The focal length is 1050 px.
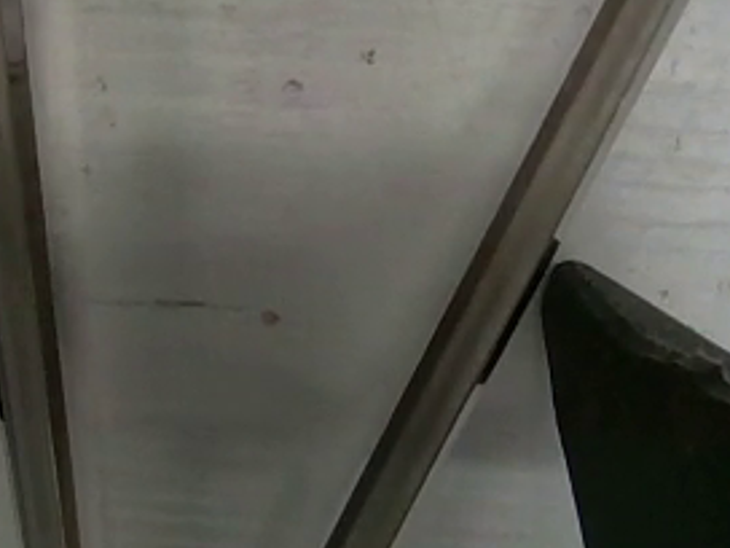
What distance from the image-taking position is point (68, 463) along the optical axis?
0.165 metres

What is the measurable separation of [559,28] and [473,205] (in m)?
0.027

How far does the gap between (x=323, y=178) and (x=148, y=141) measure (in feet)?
0.081

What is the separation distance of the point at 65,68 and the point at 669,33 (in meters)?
0.081

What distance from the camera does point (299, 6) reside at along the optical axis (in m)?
0.136

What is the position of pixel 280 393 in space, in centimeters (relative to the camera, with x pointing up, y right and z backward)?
(-1.8, -1.3, -16.0)

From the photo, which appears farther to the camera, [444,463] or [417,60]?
[444,463]

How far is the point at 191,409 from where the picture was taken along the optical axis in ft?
0.529

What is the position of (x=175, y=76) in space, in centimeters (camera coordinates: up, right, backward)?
(2.7, -2.6, -14.0)

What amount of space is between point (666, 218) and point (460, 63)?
0.122 ft

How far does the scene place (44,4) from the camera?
0.443 ft

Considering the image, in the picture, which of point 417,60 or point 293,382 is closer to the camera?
point 417,60

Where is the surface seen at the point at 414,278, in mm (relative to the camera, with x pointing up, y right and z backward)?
(0, 7, -153)

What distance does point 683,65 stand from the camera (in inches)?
5.52

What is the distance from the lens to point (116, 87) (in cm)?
14.0

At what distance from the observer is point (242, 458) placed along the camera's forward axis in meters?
0.165

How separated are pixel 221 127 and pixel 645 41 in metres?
0.058

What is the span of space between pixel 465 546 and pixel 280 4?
9.1cm

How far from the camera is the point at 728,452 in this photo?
0.092 m

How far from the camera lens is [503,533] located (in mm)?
171
